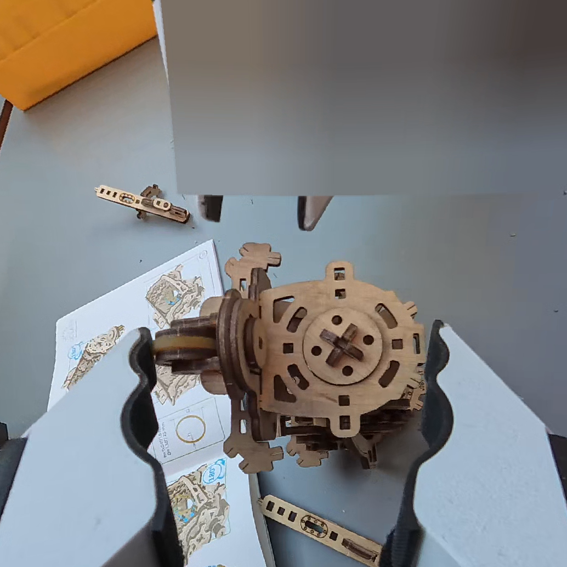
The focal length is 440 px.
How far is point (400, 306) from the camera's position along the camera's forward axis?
0.437 feet

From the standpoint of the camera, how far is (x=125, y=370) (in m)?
0.11

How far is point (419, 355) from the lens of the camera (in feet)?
0.43

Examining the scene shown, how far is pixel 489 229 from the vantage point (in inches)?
9.25

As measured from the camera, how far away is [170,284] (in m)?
0.31

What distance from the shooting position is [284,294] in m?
0.14

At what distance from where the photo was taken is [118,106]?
0.47 meters

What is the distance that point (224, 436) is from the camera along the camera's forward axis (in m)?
0.23

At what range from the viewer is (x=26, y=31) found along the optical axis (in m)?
0.49
